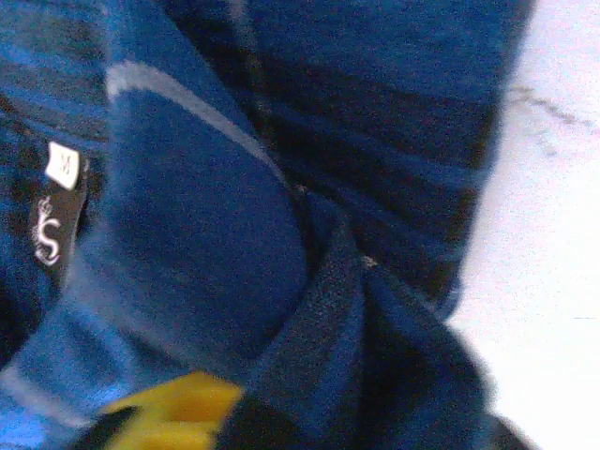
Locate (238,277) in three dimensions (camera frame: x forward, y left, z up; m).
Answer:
(0.076, 0.013, -0.010)

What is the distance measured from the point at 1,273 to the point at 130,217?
0.528 ft

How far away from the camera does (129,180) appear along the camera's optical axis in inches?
2.80

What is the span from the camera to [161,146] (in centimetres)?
7.4

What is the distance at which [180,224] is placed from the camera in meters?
0.07

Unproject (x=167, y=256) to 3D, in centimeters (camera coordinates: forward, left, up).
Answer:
(7.3, 2.6, -0.6)

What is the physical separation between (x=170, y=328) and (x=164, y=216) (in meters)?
0.02

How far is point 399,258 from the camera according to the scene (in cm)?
10.6

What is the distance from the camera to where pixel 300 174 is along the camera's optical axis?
113mm

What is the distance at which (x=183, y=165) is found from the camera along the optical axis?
0.248 feet

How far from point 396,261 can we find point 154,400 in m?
0.07

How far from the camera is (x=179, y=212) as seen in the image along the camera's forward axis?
7.4cm

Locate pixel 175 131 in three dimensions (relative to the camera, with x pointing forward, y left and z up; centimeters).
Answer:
(7.6, 2.6, 2.0)

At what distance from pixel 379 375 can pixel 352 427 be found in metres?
0.02

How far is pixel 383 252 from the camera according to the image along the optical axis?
0.11 metres

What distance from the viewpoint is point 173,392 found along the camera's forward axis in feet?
0.22
